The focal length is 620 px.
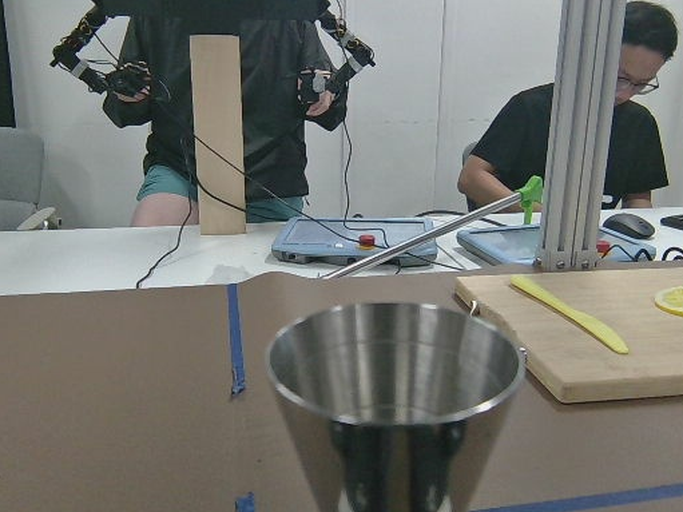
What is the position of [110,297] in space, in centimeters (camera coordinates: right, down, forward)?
(-24.2, 4.3, 65.2)

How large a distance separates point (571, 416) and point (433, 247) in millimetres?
672

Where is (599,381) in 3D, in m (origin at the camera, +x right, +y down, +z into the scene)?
(0.187, 0.091, 0.453)

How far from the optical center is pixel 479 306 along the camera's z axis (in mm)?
603

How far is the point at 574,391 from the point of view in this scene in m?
0.451

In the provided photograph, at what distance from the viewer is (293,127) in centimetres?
165.5

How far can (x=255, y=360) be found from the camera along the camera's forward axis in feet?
1.702

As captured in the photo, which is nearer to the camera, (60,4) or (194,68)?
(194,68)

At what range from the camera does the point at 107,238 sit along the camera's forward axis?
1.256 metres

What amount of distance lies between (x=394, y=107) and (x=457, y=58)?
1.096 ft

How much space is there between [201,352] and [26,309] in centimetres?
21.4

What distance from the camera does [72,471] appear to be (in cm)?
37.8

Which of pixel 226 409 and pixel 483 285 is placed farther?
pixel 483 285

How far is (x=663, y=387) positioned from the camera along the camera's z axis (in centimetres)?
46.2

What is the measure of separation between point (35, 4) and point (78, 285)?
1665mm

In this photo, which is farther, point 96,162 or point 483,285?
point 96,162

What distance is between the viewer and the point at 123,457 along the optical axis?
390 mm

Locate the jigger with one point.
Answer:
[392,407]
